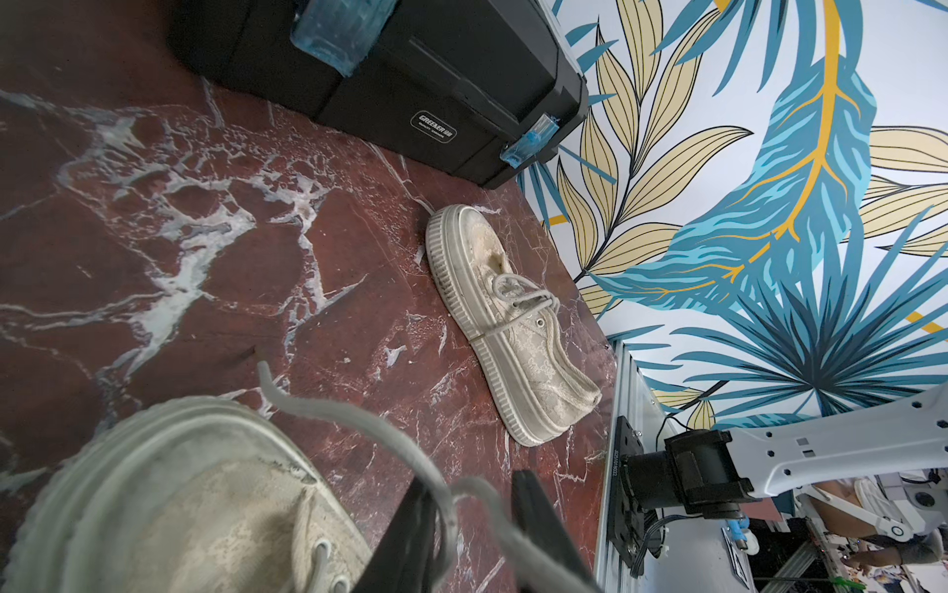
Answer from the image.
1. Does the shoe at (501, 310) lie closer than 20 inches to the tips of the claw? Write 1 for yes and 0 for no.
1
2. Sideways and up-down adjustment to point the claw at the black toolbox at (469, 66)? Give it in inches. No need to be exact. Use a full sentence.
For the TCP to aim directly at the black toolbox at (469, 66), the required in-plane correction is 0 inches left and 5 inches up.
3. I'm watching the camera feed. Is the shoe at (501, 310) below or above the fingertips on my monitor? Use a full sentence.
The shoe at (501, 310) appears above the fingertips in the 2D image.
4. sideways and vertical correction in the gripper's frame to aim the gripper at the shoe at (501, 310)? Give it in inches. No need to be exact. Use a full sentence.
To center the shoe at (501, 310) on the tool axis, the gripper moves 1 inch right and 3 inches down.
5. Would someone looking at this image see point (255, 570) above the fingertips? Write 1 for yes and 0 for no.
0.
